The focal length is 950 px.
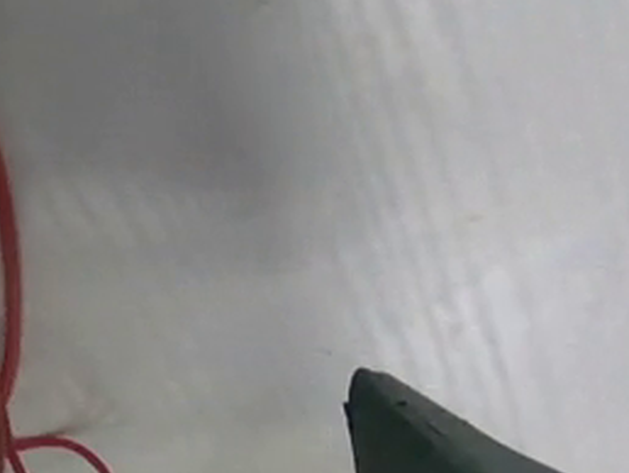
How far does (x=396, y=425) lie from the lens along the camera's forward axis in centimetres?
12.7

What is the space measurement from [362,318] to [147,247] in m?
0.043

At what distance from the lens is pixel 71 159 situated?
15.3 centimetres

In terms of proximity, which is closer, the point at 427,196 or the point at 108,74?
the point at 108,74

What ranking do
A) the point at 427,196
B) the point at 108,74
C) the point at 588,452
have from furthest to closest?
the point at 588,452
the point at 427,196
the point at 108,74

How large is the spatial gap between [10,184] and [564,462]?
131mm

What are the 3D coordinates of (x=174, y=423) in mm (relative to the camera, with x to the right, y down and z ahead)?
(-28, 37, 187)

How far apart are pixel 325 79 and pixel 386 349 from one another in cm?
5.8

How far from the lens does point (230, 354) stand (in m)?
0.181

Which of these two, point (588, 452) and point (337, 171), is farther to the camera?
point (588, 452)

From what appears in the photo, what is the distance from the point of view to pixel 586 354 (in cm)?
19.6

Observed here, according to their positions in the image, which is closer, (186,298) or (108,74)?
(108,74)

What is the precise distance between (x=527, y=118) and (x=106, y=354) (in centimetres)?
8.5

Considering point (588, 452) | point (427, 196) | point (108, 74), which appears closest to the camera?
point (108, 74)

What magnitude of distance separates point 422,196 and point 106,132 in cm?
5.5

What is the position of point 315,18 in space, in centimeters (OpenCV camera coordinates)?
(0.0, -3.3, 14.9)

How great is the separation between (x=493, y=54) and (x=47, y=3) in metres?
0.070

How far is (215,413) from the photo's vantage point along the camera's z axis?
7.38 inches

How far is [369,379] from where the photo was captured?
145mm

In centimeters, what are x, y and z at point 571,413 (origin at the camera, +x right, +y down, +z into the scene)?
(5.1, 3.6, 20.4)

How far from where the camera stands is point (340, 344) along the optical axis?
0.603 feet

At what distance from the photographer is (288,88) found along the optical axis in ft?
0.505

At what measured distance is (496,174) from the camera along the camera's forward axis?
6.69 inches
